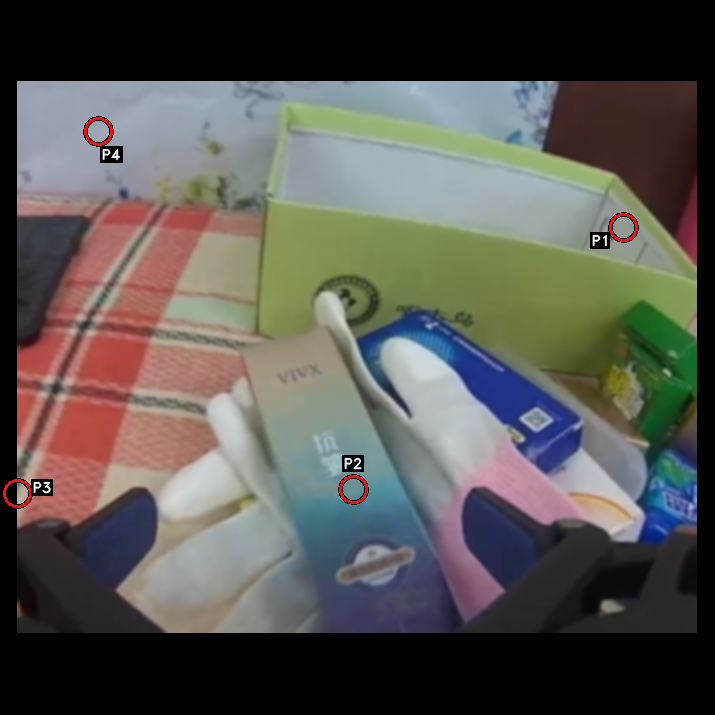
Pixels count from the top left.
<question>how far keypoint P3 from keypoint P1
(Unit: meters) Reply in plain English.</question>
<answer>Measured in 3D, the distance from keypoint P3 to keypoint P1 is 0.435 meters.</answer>
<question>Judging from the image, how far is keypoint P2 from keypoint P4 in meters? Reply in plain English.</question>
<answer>distance from keypoint P2 to keypoint P4 is roughly 0.369 meters</answer>
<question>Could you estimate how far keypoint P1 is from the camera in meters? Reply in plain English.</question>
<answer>From the viewpoint of this photo, keypoint P1 is 0.382 meters away.</answer>
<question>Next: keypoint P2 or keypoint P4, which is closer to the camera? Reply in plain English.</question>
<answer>Of keypoint P4 and keypoint P2, the one nearer the lens is keypoint P2.</answer>
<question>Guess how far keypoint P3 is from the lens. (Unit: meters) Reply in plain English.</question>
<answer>The distance between the lens and keypoint P3 is 0.195 meters.</answer>
